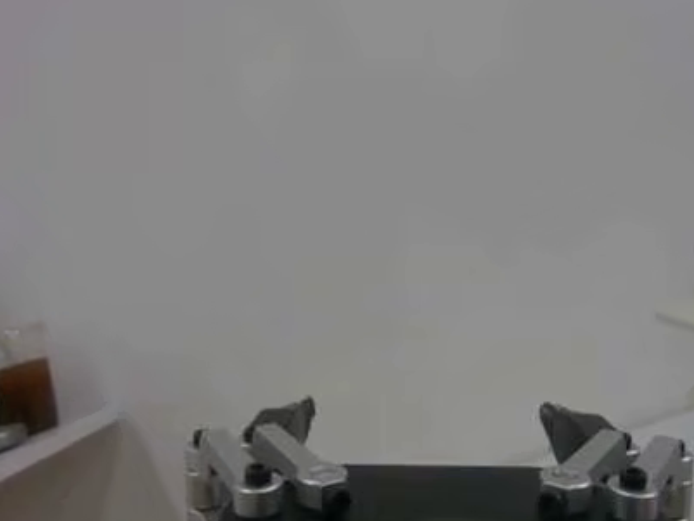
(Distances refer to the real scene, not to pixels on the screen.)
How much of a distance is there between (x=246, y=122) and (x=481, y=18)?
0.958 feet

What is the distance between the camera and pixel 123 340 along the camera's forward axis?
2.344ft

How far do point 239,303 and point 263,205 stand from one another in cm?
12.0

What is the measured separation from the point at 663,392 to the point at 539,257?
22.1cm

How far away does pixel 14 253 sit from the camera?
0.72 meters

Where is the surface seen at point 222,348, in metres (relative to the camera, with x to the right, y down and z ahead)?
(-0.147, 0.106, 0.700)

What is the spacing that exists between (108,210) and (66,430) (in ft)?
0.83

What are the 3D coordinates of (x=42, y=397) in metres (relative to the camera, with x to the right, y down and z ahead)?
(-0.348, 0.158, 0.688)

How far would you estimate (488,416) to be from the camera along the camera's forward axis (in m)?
0.66

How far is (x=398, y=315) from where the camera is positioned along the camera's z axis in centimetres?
66.9

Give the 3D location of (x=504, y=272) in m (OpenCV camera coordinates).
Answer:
(0.184, 0.014, 0.649)

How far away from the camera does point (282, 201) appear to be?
676 mm

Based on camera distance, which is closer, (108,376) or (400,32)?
(400,32)

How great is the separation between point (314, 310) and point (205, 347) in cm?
14.0

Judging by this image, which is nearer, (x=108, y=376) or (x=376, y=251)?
(x=376, y=251)

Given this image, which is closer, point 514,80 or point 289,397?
point 514,80

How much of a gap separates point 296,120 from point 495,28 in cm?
24.8

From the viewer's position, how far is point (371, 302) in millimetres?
672

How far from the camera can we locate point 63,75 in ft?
2.29

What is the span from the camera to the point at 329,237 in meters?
0.67

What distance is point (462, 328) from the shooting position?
2.166 feet
